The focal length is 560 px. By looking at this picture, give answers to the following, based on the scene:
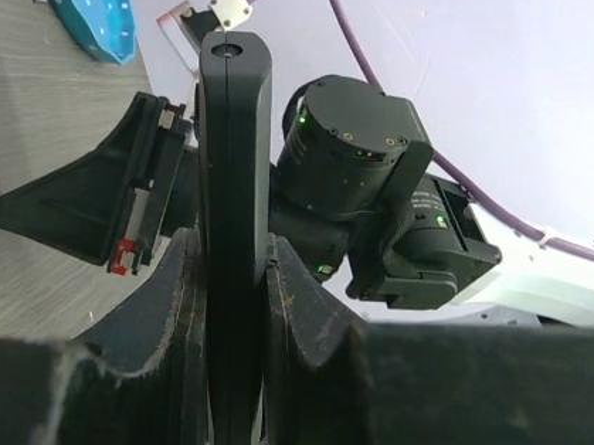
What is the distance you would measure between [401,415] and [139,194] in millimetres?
274

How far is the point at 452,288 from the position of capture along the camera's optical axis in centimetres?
33.5

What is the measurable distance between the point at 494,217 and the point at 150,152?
231 millimetres

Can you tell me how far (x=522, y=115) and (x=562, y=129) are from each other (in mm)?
57

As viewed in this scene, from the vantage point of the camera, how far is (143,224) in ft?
0.961

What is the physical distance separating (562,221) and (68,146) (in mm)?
679

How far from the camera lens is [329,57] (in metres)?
0.766

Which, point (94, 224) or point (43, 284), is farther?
point (43, 284)

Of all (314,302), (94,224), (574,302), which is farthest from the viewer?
(574,302)

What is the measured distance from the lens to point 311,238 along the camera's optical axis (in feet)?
1.008

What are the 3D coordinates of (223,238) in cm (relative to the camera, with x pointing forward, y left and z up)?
(10.2, 1.4, -0.3)

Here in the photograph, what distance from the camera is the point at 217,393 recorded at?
0.122 meters

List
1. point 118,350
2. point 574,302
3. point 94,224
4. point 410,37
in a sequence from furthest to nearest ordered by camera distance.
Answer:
point 410,37, point 574,302, point 94,224, point 118,350

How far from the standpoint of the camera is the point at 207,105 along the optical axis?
8.9 centimetres

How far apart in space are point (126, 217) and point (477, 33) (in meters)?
0.630

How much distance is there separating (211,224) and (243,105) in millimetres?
23

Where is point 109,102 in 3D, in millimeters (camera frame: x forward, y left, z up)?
(559, 195, 125)

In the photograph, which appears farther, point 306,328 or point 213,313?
point 213,313

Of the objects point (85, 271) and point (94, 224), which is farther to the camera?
point (85, 271)

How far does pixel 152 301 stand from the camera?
0.095 m

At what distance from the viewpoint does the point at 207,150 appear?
93mm

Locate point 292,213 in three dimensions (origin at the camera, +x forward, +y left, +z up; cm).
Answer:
(30.1, 0.3, 0.5)

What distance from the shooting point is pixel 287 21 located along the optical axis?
75.4 centimetres
